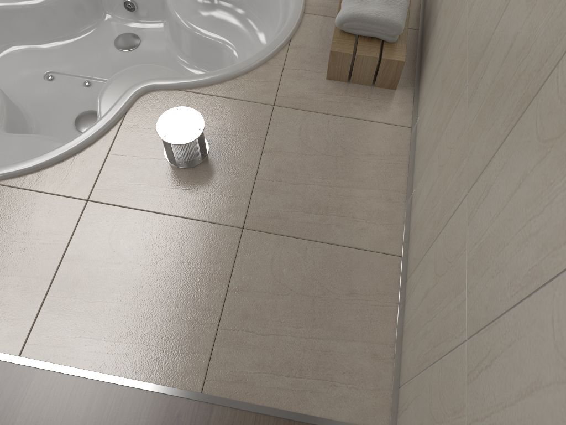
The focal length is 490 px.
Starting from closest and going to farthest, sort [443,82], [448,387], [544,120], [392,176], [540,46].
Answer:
1. [544,120]
2. [540,46]
3. [448,387]
4. [443,82]
5. [392,176]

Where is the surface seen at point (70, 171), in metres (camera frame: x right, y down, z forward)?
(-0.69, -0.13, 1.59)

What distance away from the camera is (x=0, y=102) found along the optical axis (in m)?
2.23

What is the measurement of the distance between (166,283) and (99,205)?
1.14 feet

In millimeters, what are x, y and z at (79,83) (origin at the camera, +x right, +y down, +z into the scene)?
(-1091, -693, 2632)

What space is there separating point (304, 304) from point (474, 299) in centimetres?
62

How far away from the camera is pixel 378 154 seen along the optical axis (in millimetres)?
1657

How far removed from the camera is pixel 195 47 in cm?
257

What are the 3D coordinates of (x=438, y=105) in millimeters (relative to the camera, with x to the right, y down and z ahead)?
(450, -308, 1419)

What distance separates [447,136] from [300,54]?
2.72 feet

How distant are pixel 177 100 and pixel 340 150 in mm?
609

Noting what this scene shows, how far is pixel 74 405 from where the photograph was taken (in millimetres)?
1253

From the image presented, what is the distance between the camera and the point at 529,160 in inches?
28.5

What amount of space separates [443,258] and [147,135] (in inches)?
42.0

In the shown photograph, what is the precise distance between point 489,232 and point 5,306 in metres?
1.27

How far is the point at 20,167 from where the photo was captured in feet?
5.15

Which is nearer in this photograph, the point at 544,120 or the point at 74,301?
the point at 544,120

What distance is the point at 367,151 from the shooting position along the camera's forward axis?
5.45 ft

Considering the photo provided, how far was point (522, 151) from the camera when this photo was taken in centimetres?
76

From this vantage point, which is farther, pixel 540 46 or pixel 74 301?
pixel 74 301

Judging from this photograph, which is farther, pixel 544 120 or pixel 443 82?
pixel 443 82

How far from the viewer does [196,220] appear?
152cm

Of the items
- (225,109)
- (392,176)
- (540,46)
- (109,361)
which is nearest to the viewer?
(540,46)
